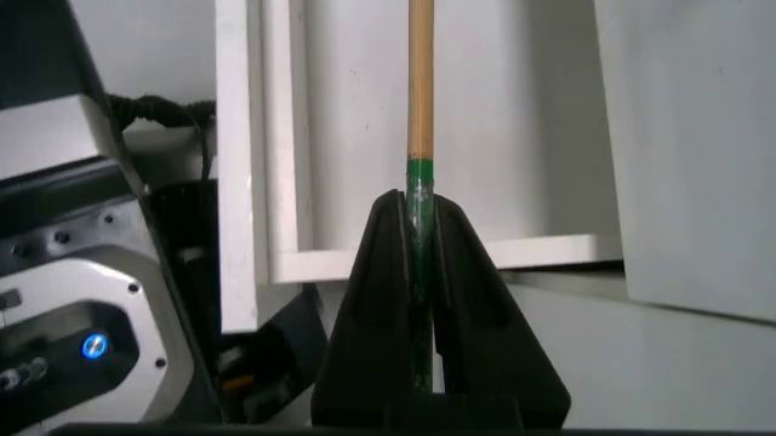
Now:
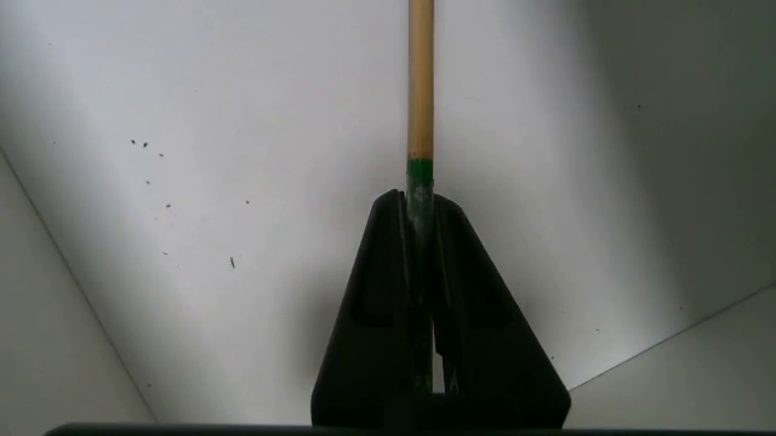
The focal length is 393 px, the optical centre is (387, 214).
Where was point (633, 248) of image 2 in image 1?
[531, 185]
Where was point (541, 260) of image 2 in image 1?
[489, 173]
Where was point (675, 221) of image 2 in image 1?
[553, 179]
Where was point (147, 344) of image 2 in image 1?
[317, 141]
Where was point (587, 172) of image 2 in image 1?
[520, 145]
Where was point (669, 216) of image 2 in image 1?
[551, 176]
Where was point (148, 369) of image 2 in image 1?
[313, 151]
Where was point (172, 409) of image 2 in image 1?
[314, 172]
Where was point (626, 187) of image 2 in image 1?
[535, 157]
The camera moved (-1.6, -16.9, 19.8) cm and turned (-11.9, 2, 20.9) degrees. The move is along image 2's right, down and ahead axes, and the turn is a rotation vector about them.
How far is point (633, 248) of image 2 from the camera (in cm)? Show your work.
In image 1: (531, 185)
Lens distortion: small
Without the rotation = (531, 185) rotated by (11.9, -2, -20.9) degrees = (487, 53)
Parallax in y = 53 - 248 = -195 px
Pixels from centre = 53 - 214 = -161 px
Depth = (focal length * move down - pixels from centre * move ahead) / parallax = (393 * (-16.9) - (-161) * 19.8) / (-195) = (-6641.7 - (-3187.8)) / (-195) = -3453.9 / (-195) = 17.7 cm
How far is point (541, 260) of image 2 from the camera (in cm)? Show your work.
In image 1: (489, 173)
Lens distortion: small
Without the rotation = (489, 173) rotated by (11.9, -2, -20.9) degrees = (442, 56)
Parallax in y = 56 - 260 = -204 px
Pixels from centre = 56 - 214 = -158 px
Depth = (focal length * move down - pixels from centre * move ahead) / parallax = (393 * (-16.9) - (-158) * 19.8) / (-204) = (-6641.7 - (-3128.4)) / (-204) = -3513.3 / (-204) = 17.2 cm
